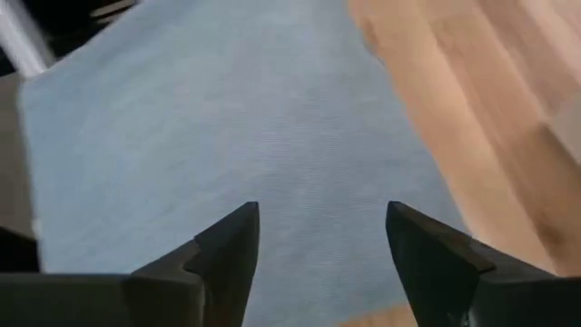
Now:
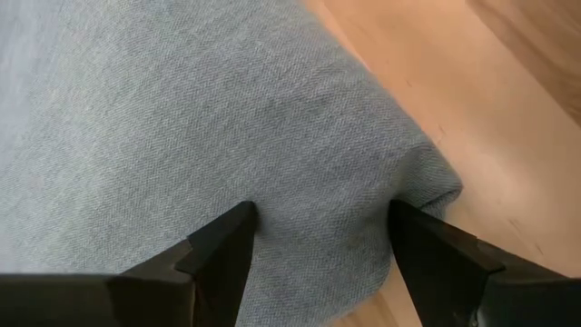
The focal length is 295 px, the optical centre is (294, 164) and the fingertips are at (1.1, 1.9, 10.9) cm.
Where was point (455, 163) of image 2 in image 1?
[462, 216]
